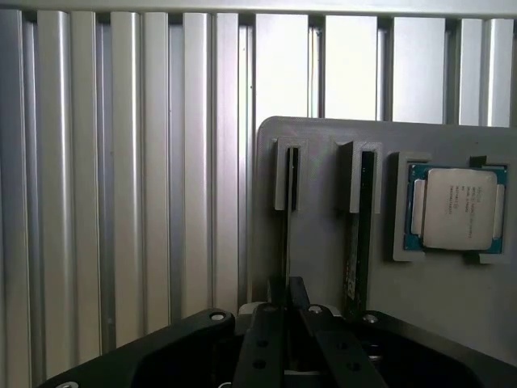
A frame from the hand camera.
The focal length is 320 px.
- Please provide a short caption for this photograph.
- Robot gripper above computer components
- Tell me if the processor @ [458, 208] would slide into a 0.07m opening without touching the sides.
- Yes.
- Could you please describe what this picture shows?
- A dark gripper reaches over a grey holder containing a computer processor and slotted upright parts, set on a ribbed silver metal surface.
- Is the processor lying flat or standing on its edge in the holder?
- The processor is lying flat in the holder.
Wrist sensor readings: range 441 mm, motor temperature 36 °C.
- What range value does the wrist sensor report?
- 441 mm
